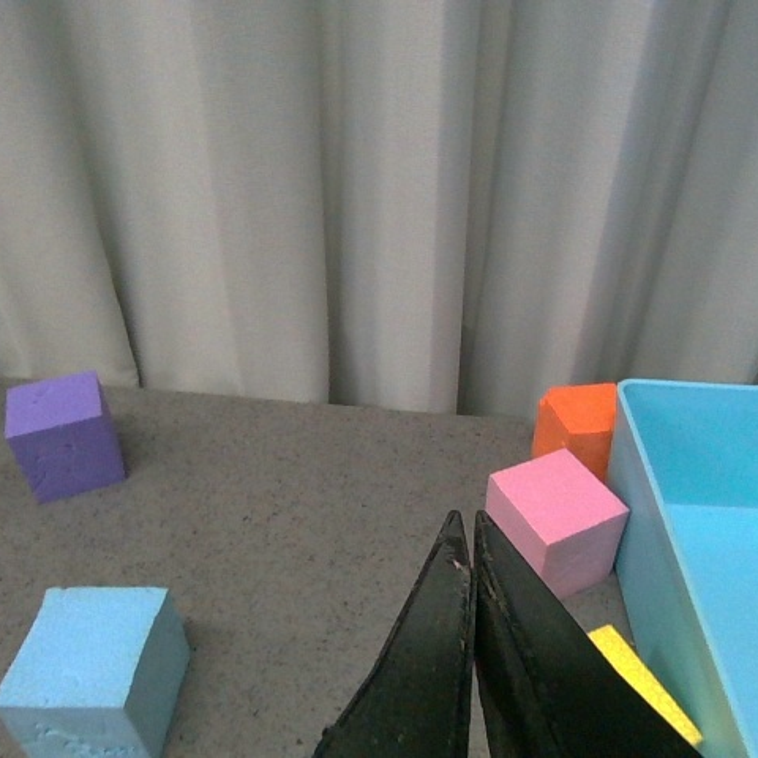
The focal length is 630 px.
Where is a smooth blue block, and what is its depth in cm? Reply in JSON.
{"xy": [92, 682], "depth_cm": 26.5}
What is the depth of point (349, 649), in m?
0.351
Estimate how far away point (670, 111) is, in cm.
45.2
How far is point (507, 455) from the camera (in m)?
0.496
